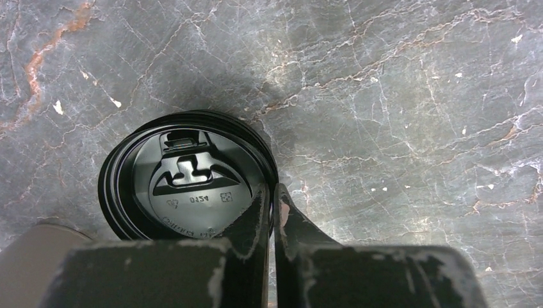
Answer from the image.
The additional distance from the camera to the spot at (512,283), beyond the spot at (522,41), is 7.3 cm.
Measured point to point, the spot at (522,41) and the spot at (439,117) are 4.7 cm apart.
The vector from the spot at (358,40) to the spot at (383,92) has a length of 3.1 cm.
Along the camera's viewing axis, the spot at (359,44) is 14.0 cm out.
